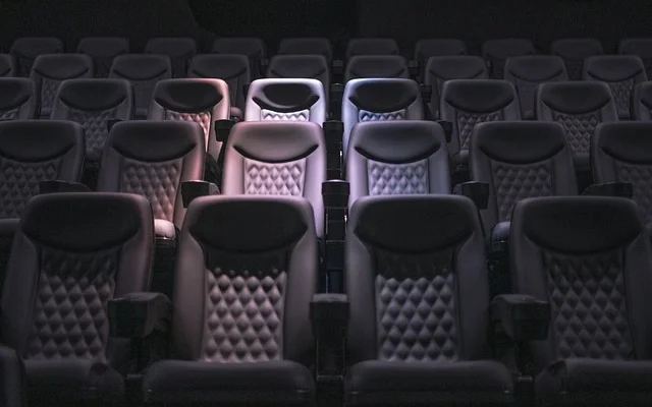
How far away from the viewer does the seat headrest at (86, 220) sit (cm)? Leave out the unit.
426.0
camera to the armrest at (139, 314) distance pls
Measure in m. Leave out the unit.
3.683
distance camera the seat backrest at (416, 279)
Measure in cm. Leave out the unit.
422.5
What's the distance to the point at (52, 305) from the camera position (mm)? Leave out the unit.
4157
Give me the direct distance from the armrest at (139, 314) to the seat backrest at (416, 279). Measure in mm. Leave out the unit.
1148
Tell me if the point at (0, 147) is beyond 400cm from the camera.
yes
